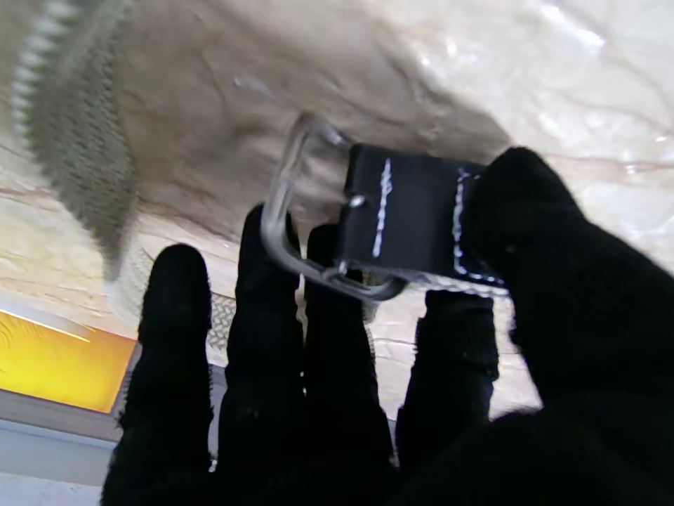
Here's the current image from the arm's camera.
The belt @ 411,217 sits 95 mm from the camera.
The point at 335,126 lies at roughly 99 mm from the camera.
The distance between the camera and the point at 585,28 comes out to 72 mm.
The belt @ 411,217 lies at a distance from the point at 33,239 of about 191 mm.
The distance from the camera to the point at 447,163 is 97 mm.
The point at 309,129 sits 100 mm from the camera.
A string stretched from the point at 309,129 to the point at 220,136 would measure 27 mm.
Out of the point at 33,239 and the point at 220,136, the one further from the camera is the point at 33,239.
